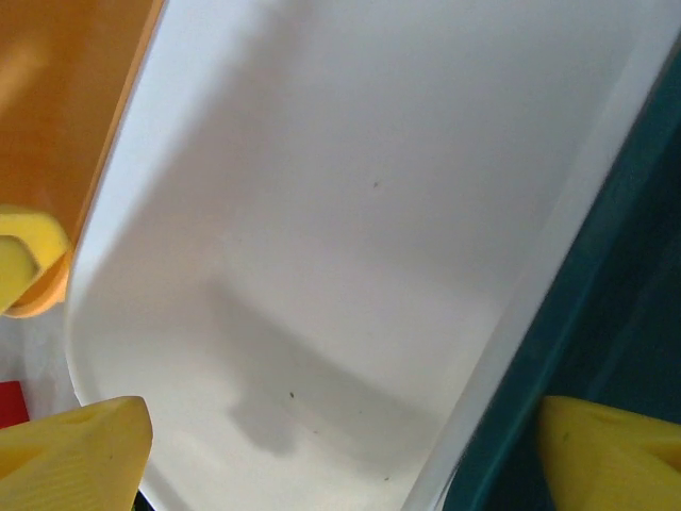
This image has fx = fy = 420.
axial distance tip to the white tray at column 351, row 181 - 10.7 centimetres
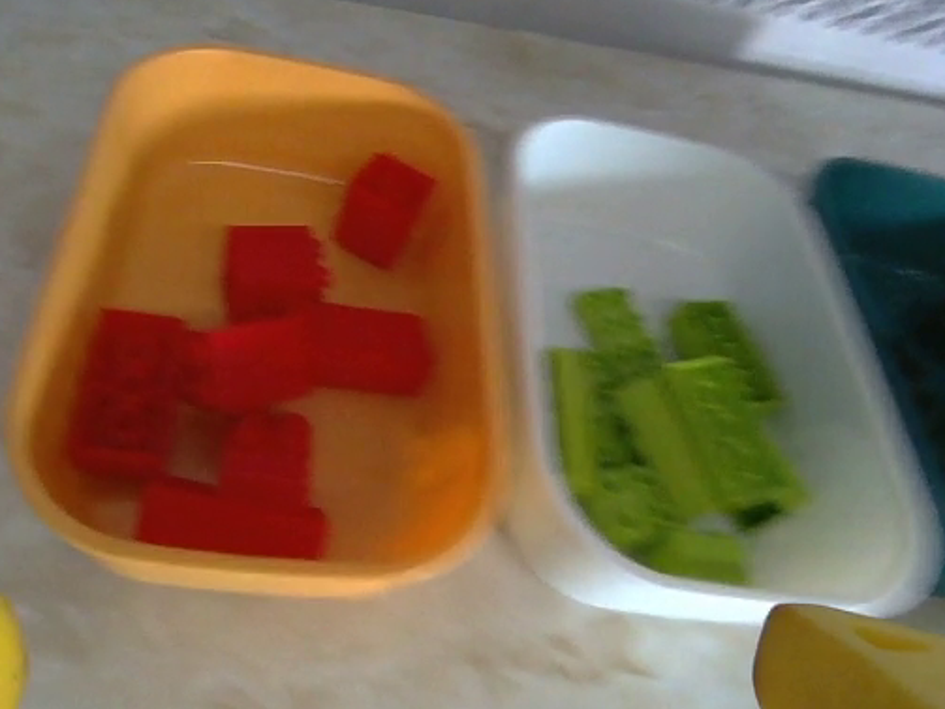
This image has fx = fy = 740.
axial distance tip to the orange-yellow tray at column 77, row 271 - 19.0 centimetres
